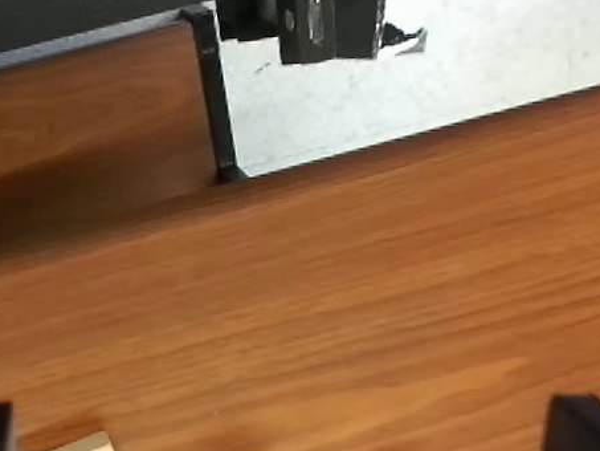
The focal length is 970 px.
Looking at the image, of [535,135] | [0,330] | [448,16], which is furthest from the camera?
[448,16]

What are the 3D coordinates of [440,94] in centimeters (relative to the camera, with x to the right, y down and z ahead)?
(18.5, -17.6, 141.7)

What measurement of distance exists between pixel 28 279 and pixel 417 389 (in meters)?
0.215

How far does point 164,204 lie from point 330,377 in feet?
0.409

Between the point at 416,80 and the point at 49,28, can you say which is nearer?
the point at 49,28

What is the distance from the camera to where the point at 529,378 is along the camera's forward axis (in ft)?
1.790

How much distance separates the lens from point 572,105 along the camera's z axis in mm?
505

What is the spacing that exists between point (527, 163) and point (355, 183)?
86mm

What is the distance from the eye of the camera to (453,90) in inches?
55.94

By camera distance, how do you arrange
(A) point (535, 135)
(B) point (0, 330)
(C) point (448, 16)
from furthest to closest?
(C) point (448, 16), (A) point (535, 135), (B) point (0, 330)

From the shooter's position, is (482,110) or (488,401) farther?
(482,110)

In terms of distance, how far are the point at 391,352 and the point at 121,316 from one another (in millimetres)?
143

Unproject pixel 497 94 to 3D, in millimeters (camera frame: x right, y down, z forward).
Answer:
(265, -177, 1447)

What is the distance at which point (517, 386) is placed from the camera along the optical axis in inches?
21.44

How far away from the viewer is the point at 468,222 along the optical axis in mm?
497

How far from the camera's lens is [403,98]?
4.594ft

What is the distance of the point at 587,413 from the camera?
0.157 meters

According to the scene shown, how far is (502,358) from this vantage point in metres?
0.534

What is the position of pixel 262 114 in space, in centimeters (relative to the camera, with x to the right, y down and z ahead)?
(-5.3, -14.7, 133.6)

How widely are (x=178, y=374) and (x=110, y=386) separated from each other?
3.4 centimetres

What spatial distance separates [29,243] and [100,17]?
0.354ft

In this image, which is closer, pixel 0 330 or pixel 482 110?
pixel 0 330

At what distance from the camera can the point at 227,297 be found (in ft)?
1.529
